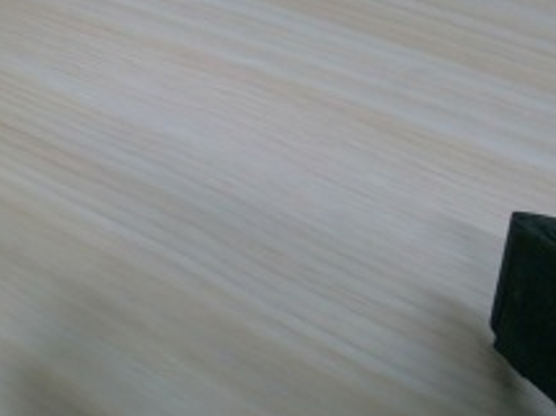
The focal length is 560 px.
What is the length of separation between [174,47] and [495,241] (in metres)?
0.084

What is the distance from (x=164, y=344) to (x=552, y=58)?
0.107 m

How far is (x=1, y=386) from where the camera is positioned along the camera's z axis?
0.099 metres

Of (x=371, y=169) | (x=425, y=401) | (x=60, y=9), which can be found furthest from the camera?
(x=60, y=9)

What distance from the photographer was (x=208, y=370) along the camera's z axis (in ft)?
0.339

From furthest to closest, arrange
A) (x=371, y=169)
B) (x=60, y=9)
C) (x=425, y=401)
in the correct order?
(x=60, y=9) > (x=371, y=169) > (x=425, y=401)

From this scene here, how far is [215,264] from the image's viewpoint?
0.113m

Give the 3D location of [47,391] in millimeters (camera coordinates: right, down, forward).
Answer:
(-43, 34, 100)

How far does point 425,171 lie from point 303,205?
0.026 metres

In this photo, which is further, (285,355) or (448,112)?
(448,112)

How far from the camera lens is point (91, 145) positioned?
0.408 ft

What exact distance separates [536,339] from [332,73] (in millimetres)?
73

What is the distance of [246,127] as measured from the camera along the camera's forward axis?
128 millimetres

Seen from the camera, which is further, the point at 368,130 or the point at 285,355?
the point at 368,130

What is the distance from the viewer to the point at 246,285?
0.364ft

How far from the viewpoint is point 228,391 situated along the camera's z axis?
102 millimetres

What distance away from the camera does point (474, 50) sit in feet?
0.457

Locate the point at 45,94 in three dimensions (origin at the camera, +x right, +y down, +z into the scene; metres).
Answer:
(-0.057, -0.028, 0.131)

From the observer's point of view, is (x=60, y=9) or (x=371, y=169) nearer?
(x=371, y=169)

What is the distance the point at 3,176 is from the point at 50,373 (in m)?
0.047

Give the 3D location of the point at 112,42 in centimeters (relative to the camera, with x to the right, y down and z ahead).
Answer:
(-4.2, -4.3, 13.9)

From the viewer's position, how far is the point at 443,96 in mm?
133

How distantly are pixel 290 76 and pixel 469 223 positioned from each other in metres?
0.051
